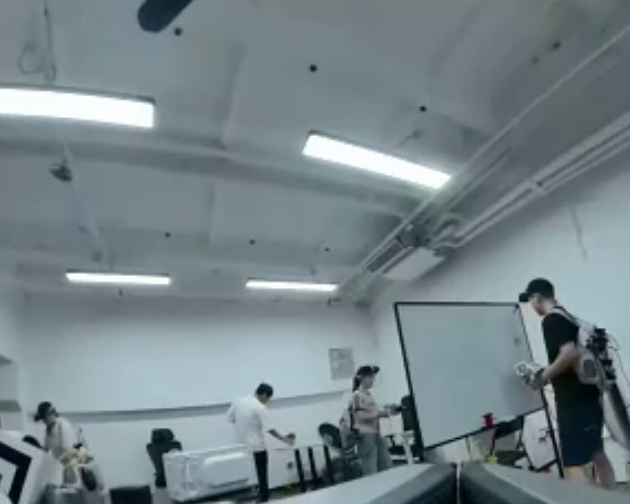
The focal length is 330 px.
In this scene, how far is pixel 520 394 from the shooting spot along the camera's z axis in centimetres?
199.0

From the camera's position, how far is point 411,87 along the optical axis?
3053 millimetres

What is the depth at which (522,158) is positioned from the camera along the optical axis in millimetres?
3334

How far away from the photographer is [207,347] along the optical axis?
5.707 metres

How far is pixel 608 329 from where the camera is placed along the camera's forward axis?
216.3 cm

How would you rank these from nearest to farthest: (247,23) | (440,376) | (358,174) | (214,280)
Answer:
(440,376) < (247,23) < (358,174) < (214,280)

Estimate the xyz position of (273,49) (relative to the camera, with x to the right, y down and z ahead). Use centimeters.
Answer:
(-43.1, -166.4, 281.0)

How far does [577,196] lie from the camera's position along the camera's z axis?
2.692 m

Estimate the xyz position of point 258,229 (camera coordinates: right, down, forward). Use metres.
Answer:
(-0.781, -0.307, 4.953)

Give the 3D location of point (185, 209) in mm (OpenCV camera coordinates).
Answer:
(-1676, -547, 4618)

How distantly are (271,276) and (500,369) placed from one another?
4018 mm

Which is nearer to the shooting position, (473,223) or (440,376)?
(440,376)

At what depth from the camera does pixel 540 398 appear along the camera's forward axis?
201.9 cm

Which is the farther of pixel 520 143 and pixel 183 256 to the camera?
pixel 183 256

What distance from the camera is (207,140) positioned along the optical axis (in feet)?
12.192

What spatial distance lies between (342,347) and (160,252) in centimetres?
336.3

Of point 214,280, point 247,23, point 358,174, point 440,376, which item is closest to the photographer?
point 440,376

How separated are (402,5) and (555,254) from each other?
2762 mm

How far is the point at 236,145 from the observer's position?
3.736m

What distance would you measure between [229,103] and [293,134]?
698mm

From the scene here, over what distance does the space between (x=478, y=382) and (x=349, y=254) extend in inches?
149.19

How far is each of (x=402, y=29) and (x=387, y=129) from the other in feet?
3.586

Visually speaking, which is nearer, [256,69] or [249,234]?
[256,69]
